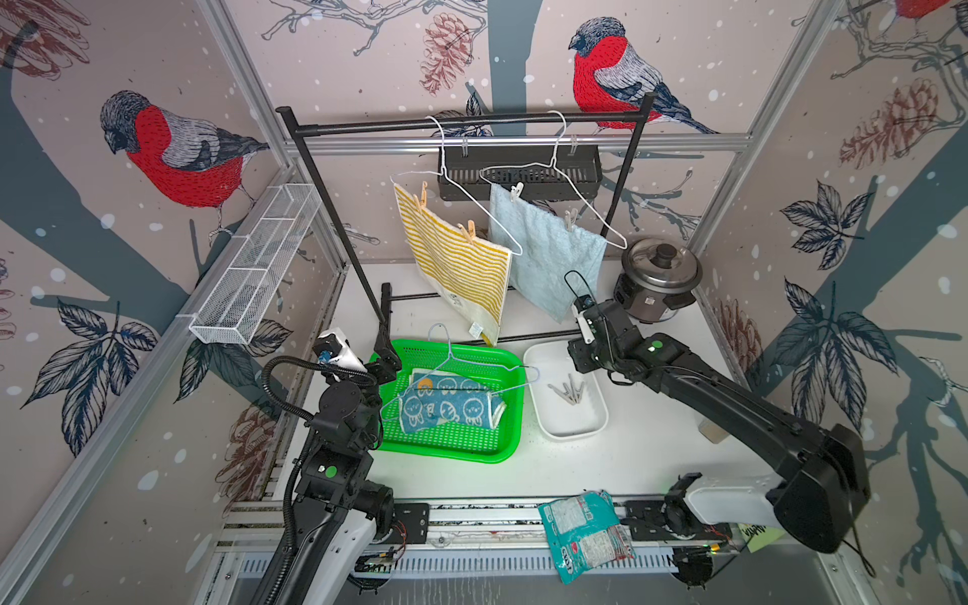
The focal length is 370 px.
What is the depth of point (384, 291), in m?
1.139
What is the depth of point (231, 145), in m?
0.800
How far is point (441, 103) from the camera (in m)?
0.901
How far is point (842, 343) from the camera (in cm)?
69.6
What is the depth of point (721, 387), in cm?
49.8
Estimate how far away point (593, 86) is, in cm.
88.0
